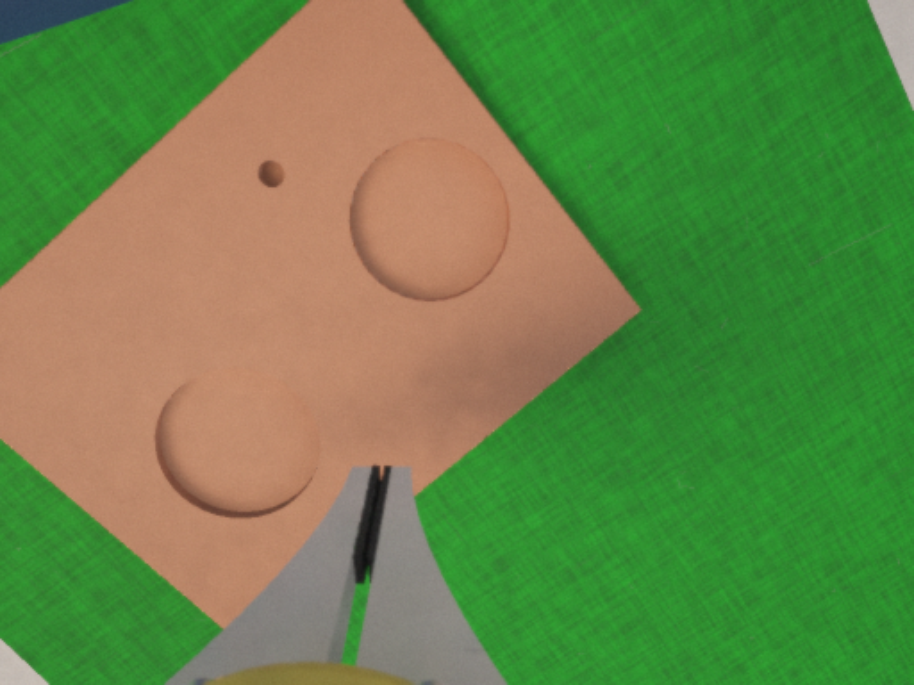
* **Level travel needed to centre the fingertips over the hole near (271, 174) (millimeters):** 85 mm
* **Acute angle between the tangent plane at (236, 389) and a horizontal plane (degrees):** 0°
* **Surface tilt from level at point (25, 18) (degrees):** 90°
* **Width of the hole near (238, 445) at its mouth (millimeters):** 51 mm
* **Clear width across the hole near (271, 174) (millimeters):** 8 mm
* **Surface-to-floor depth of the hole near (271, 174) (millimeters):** 5 mm
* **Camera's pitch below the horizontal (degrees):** 76°
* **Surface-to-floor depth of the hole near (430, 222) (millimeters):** 5 mm
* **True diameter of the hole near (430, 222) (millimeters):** 48 mm
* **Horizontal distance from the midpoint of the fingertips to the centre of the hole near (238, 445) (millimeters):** 47 mm
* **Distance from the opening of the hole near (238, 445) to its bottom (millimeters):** 4 mm
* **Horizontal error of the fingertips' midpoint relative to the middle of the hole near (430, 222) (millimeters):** 67 mm
